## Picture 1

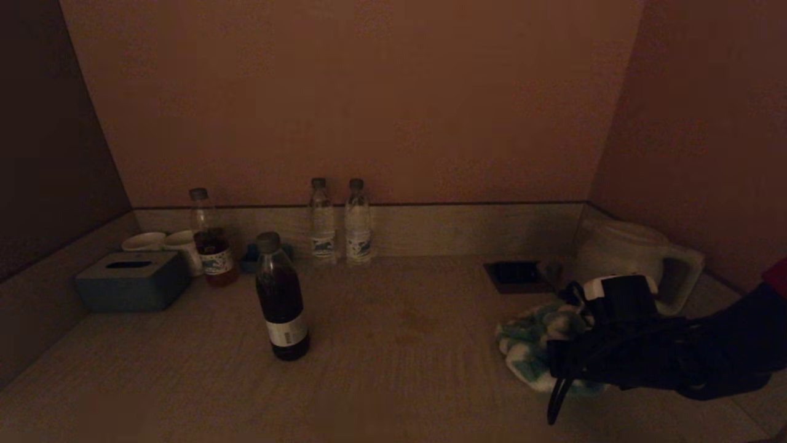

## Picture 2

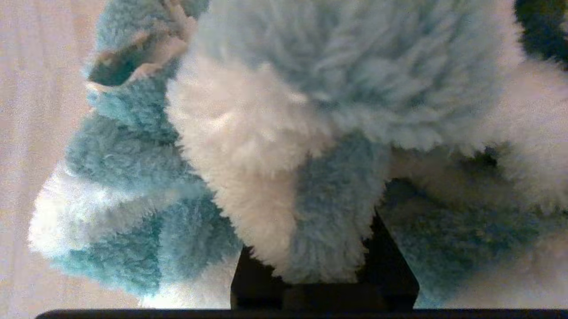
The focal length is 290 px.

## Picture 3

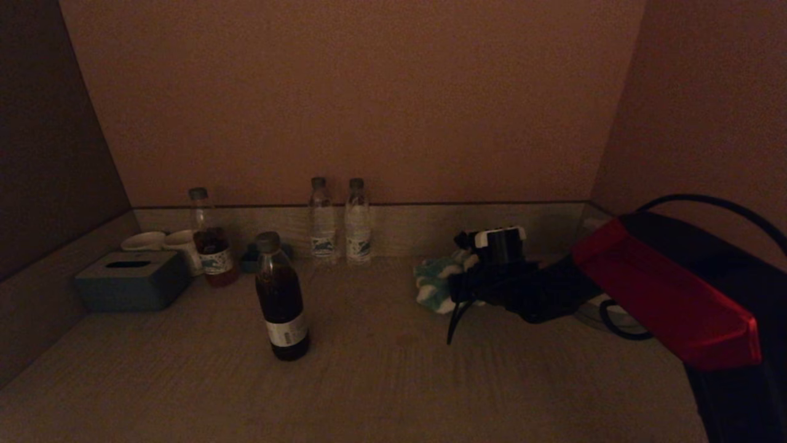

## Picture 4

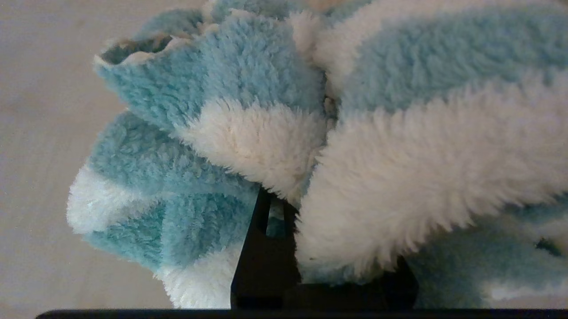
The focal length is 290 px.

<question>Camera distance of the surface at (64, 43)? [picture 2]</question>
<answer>0.147 metres.</answer>
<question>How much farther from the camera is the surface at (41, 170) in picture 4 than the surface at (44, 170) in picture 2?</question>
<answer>0.040 metres.</answer>
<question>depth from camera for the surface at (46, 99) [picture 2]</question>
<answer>0.149 metres.</answer>
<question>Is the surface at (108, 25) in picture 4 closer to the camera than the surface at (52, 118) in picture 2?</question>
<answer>Nope.</answer>
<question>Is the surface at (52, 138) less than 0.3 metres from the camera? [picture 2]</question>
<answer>Yep.</answer>
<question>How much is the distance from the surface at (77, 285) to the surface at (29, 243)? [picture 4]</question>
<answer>0.043 metres.</answer>
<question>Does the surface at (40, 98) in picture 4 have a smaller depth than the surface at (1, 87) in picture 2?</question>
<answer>Nope.</answer>
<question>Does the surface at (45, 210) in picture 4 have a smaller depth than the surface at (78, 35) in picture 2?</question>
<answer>Nope.</answer>
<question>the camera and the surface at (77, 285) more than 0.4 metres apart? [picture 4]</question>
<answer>Nope.</answer>
